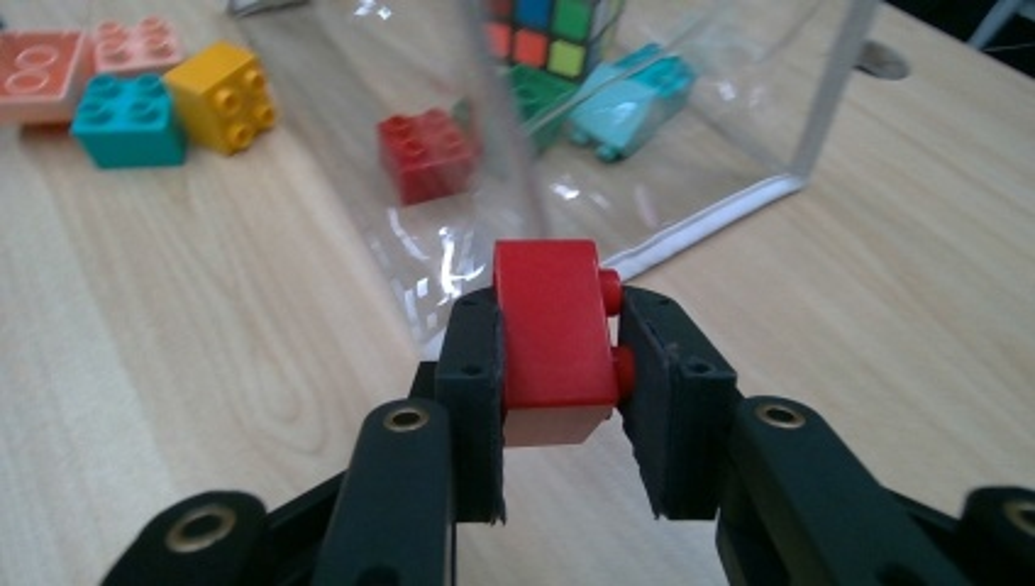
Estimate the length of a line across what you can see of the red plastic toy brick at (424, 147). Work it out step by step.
Actual size ≈ 3.4 cm
Edges: (417, 118), (437, 196)
Apparent size = √((437 − 417)² + (196 − 118)²) = 81 px
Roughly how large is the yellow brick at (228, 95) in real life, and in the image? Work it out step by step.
Actual size ≈ 3.7 cm
Edges: (181, 120), (264, 78)
Apparent size = √((264 − 181)² + (120 − 78)²) = 93 px
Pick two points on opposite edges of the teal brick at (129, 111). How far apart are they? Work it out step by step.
Actual size ≈ 3.7 cm
Edges: (129, 79), (129, 167)
Apparent size = 167 − 79 = 88 px
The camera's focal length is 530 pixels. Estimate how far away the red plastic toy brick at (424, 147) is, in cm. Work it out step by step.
Distance from the camera = focal length × actual size / apparent size = 530 × 3.4 / 81 = 22.2 cm
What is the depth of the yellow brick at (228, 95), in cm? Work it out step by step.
Distance from the camera = focal length × actual size / apparent size = 530 × 3.7 / 93 = 21.1 cm
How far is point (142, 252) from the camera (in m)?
0.192
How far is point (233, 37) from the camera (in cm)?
27.3
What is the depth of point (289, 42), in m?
0.276
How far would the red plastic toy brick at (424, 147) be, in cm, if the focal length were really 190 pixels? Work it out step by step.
Distance from the camera = focal length × actual size / apparent size = 190 × 3.4 / 81 = 8.0 cm
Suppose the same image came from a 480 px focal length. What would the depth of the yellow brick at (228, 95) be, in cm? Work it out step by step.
Distance from the camera = focal length × actual size / apparent size = 480 × 3.7 / 93 = 19.1 cm
